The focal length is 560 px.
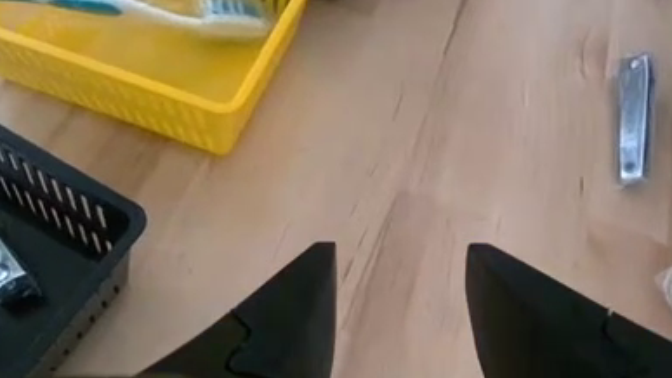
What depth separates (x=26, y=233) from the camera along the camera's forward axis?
236 mm

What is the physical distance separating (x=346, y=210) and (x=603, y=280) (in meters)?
0.121

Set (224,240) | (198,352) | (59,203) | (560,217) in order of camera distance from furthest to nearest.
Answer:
(560,217)
(224,240)
(59,203)
(198,352)

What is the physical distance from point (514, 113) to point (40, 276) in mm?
235

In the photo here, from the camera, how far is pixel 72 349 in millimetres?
211

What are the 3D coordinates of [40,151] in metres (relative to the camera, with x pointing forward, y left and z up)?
(0.201, 0.105, 0.013)

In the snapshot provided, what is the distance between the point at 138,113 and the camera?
0.825 feet

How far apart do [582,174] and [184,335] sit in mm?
202

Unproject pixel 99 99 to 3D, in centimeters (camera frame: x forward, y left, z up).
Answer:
(25.3, 10.5, 4.0)

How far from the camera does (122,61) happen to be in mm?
281

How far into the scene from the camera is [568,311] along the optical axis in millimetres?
74

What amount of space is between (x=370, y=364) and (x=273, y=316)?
0.522ft

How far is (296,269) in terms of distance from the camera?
9.4cm

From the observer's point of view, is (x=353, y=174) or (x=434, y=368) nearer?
(x=434, y=368)

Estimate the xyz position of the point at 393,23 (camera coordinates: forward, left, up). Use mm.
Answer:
(317, -33, 95)

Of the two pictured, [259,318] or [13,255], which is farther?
[13,255]

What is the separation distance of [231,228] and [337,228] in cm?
4.6

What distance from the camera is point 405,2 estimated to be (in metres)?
0.326

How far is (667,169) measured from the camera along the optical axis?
0.937 feet

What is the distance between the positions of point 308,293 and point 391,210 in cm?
17.9

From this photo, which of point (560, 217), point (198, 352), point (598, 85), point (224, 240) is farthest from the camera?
point (598, 85)

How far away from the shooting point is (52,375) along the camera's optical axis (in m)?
0.213

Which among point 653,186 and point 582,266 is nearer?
point 582,266
